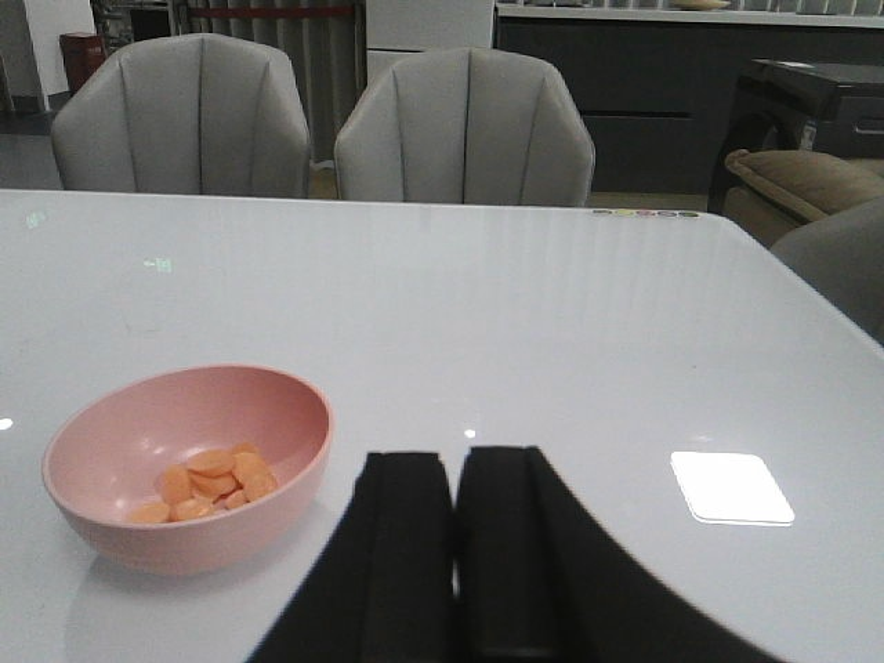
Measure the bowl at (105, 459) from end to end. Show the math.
Actual size ≈ 12.3 cm
Endpoints: (63, 513), (332, 423)
Size in the image = √((332 − 63)² + (513 − 423)²) = 284 px
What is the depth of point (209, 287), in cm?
64.2
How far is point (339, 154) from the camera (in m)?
1.237
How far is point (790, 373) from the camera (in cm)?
52.8
